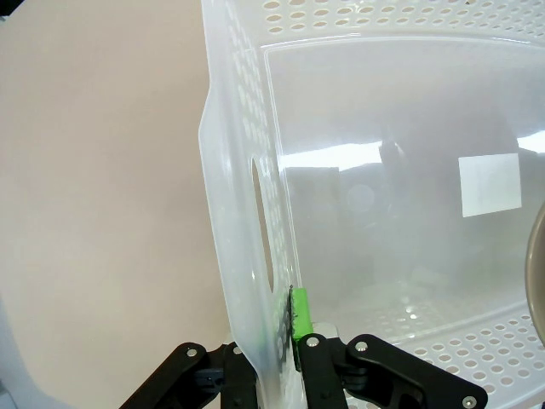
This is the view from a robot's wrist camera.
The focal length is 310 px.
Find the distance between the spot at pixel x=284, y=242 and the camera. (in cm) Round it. Maybe 19 centimetres.
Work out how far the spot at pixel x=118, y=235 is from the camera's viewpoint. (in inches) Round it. The spot at pixel x=118, y=235 sits about 9 inches away.
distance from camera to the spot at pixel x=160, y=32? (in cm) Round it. Approximately 22 centimetres.
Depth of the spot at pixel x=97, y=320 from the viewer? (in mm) It's roughly 258 millimetres from the lens.
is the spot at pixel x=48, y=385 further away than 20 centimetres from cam yes
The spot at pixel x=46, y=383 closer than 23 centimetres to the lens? no
